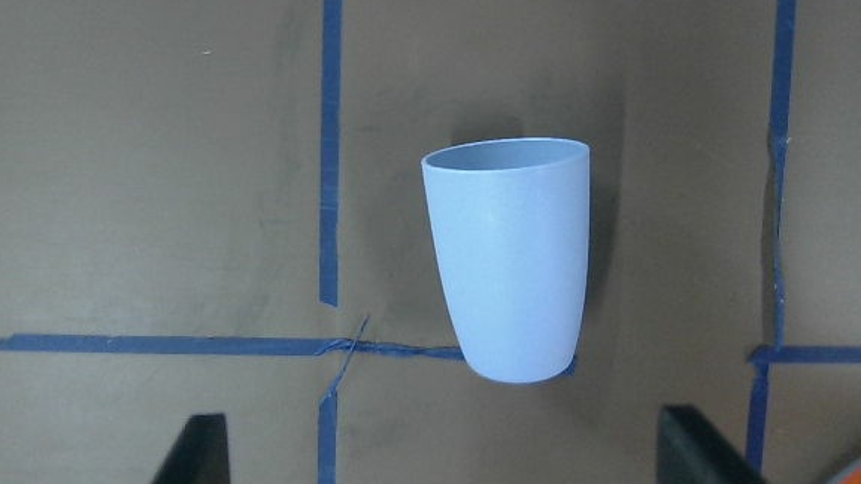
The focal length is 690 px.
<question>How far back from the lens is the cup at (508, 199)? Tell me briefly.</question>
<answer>29.7 centimeters or so.</answer>
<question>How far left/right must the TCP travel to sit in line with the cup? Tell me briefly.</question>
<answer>Best guess: 3.9 centimeters right.</answer>
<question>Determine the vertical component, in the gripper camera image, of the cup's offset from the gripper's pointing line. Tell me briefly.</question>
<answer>About 3.3 centimeters up.</answer>
